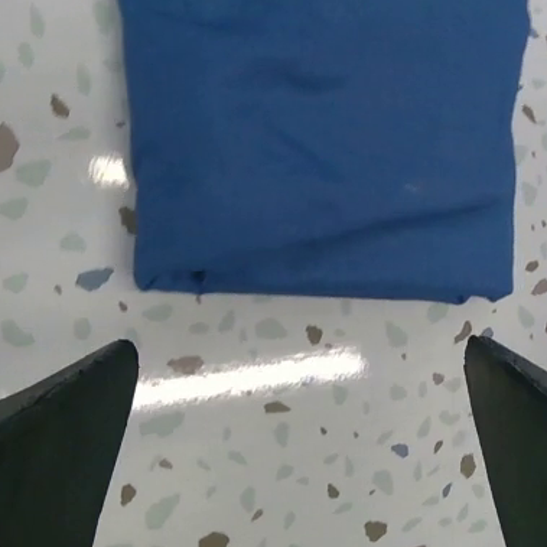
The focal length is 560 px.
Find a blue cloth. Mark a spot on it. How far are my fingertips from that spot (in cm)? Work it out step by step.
Where the fingertips would meet: pixel (301, 346), depth ≈ 14.8 cm
Blue cloth: pixel (325, 49), depth ≈ 29.3 cm
Forward = object depth − fingertip depth = 29.3 − 14.8 = 14.5 cm
Right of the fingertips ≈ 0.4 cm
Down from the fingertips ≈ -13.0 cm
Total distance = √(forward² + right² + down²) = √(14.5² + 0.4² + (-13.0)²) = 19.5 cm
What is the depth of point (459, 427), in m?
0.42
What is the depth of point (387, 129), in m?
0.32
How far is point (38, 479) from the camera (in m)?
0.10
